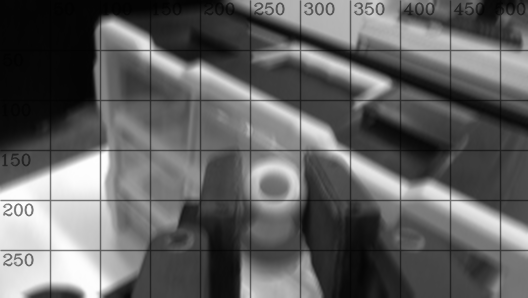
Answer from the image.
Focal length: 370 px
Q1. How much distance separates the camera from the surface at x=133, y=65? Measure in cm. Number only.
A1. 33.4

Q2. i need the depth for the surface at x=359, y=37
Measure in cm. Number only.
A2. 140.0

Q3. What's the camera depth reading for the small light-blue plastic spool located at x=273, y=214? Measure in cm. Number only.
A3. 9.5

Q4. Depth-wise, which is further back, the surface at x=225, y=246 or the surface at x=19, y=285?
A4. surface at x=19, y=285

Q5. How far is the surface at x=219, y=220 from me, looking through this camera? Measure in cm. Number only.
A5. 7.6

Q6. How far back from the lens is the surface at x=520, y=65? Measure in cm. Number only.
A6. 120.0

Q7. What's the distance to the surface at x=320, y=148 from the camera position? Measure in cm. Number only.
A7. 23.6

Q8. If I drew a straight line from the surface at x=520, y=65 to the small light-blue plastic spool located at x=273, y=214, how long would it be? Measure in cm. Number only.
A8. 138.9

